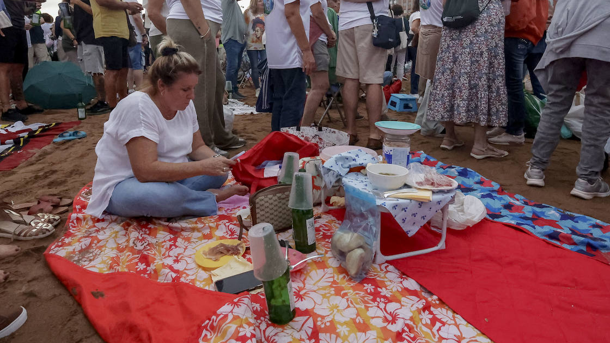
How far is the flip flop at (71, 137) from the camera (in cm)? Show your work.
Edges: (53, 140), (86, 133)
Actual size ≈ 37.5 cm
Size in the image = √((86 - 53)² + (140 - 133)²) = 34 px
Focal length ≈ 380 px
Depth = focal length × actual size / size in the image = 380 × 37.5 / 34 = 419.1 cm
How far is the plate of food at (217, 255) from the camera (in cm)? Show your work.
Edges: (195, 261), (244, 244)
Actual size ≈ 25.6 cm
Size in the image = √((244 - 195)² + (261 - 244)²) = 52 px
Depth = focal length × actual size / size in the image = 380 × 25.6 / 52 = 187.1 cm
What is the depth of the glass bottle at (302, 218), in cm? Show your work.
Edges: (299, 171), (304, 253)
Actual size ≈ 39.3 cm
Size in the image = √((304 - 299)² + (253 - 171)²) = 82 px
Depth = focal length × actual size / size in the image = 380 × 39.3 / 82 = 182.1 cm
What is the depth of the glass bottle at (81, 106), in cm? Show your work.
Edges: (80, 93), (81, 120)
Actual size ≈ 36.0 cm
Size in the image = √((81 - 80)² + (120 - 93)²) = 27 px
Depth = focal length × actual size / size in the image = 380 × 36.0 / 27 = 506.7 cm
